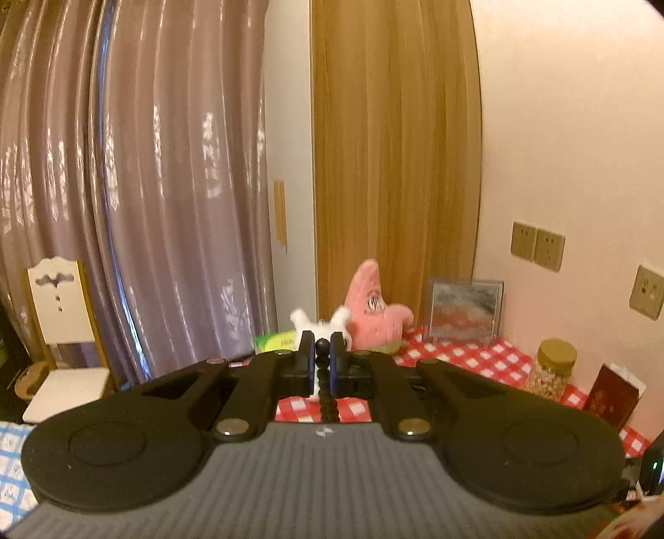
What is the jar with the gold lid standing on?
The jar is standing on a red and white checkered cloth.
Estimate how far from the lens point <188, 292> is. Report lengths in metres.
1.454 m
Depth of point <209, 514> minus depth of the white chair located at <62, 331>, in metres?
-0.977 m
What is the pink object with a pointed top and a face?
It is a plush toy that looks like Patrick Star.
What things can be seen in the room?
There are curtains, a chair, plush toys, a picture frame, a lidded jar, a dark red item leaning by the wall, checkered cloths and wall sockets or switches.
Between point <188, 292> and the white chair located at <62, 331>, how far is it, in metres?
0.698 m
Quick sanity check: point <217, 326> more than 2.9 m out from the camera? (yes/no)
No
